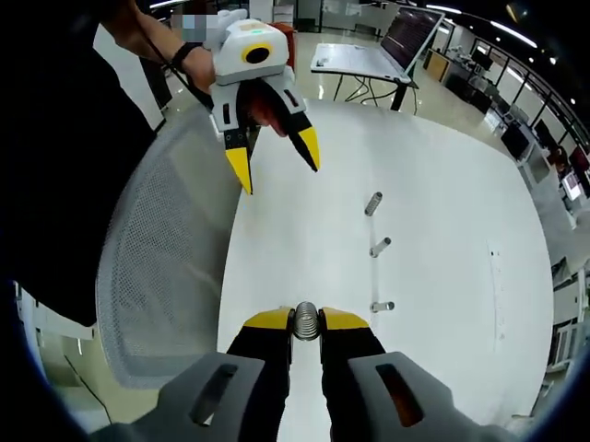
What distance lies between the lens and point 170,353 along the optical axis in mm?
181

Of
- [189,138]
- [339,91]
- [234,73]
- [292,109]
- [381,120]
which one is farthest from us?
[339,91]

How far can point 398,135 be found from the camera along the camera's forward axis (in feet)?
1.471

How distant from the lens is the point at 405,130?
46.3 centimetres

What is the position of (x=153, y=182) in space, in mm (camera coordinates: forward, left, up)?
(225, 223, 63)

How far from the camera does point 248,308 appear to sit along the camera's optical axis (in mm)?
266

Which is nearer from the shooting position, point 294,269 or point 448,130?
point 294,269

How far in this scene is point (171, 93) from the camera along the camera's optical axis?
216.9cm

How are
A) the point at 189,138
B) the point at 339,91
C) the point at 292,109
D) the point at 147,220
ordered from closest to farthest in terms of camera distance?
the point at 292,109, the point at 147,220, the point at 189,138, the point at 339,91

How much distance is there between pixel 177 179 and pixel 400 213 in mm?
404

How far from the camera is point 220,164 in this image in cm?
34.2

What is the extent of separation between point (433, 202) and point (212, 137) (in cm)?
46.9

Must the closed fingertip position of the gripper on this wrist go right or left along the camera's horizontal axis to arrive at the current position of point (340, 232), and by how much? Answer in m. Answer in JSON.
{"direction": "right", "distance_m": 0.059}

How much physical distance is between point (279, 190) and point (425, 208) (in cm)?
29.9

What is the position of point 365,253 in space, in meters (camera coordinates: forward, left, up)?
(0.306, -0.103, -0.047)

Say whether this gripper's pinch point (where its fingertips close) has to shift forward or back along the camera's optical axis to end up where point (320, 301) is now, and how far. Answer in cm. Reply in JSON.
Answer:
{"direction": "forward", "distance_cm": 14.8}

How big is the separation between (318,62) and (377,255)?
0.501 metres

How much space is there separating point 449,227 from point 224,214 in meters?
0.473

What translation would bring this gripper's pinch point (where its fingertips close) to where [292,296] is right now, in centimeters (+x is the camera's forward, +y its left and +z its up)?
(15.0, 1.9, -4.5)

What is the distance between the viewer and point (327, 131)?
1.436 feet

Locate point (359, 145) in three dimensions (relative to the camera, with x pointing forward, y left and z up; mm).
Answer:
(419, -133, 188)

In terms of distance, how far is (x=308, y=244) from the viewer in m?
0.312

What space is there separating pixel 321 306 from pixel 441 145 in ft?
1.867

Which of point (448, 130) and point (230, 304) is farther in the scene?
point (448, 130)

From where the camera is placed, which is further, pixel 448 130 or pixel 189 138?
pixel 448 130

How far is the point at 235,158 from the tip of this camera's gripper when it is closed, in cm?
14.9

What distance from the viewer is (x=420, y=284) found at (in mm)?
281
